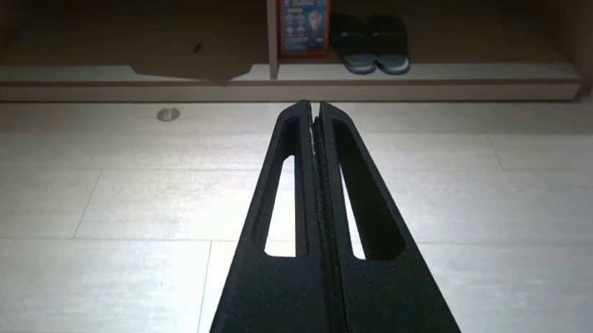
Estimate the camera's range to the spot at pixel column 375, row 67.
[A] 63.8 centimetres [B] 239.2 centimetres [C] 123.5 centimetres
C
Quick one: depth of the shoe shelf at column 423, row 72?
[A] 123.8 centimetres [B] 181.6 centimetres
A
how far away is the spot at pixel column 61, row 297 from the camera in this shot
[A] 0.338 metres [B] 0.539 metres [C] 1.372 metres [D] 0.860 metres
D
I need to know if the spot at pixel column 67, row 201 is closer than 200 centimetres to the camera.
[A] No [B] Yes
B
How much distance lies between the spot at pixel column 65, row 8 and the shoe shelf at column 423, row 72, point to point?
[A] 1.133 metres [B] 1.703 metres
A
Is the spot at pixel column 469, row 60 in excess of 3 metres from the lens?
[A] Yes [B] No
B
